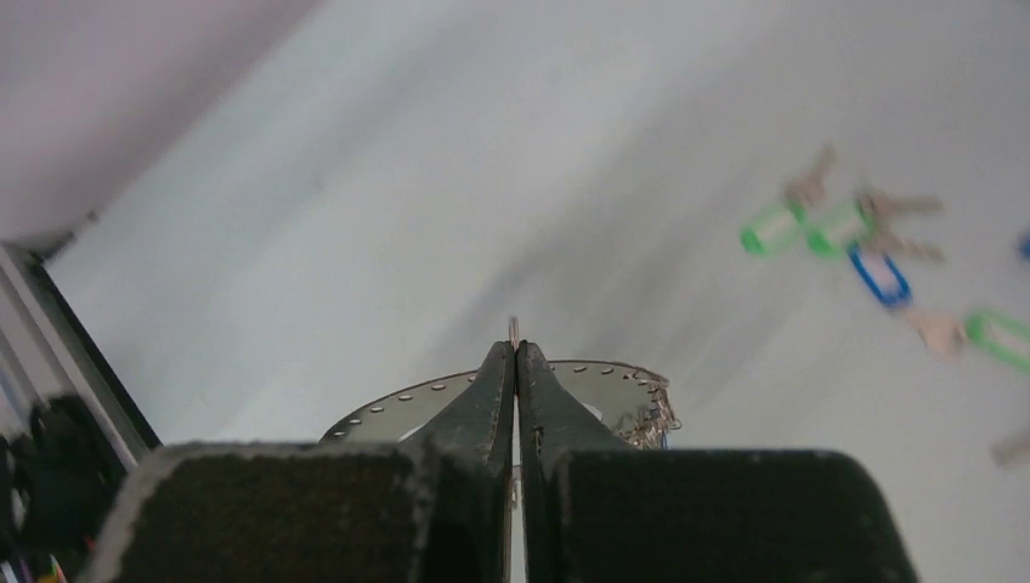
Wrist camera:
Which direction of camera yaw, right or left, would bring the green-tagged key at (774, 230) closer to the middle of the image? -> right
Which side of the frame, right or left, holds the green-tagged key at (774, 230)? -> right
